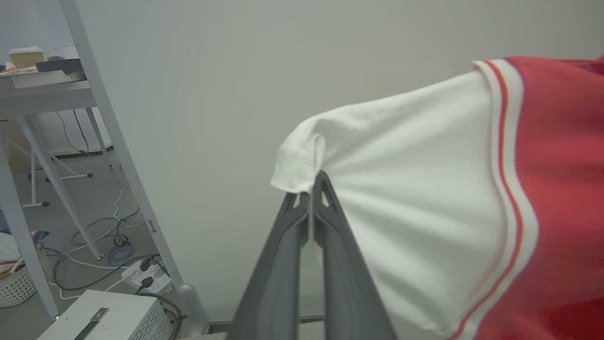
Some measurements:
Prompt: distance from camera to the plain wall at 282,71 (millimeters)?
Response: 373 millimeters.

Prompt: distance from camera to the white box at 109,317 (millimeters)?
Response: 586 millimeters.

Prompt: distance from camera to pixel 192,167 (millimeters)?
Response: 449 millimeters.

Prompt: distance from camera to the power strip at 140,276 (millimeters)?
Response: 883 millimeters.

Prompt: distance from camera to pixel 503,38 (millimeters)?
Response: 345 millimeters.

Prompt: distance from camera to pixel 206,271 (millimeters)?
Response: 558 millimeters.

